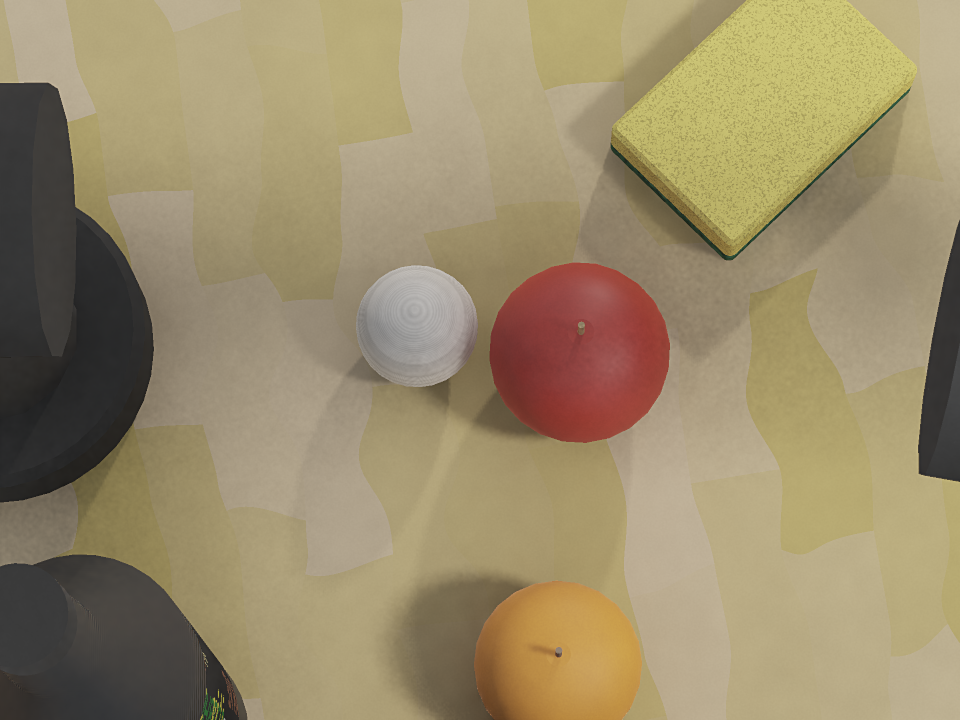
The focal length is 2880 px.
From the lens, the ball near (416,326) is about 1.101m away.
Along the camera's viewing axis, the point at (569,367) is 1.080m out.
The sponge near (760,114) lies at roughly 1.143m from the camera.
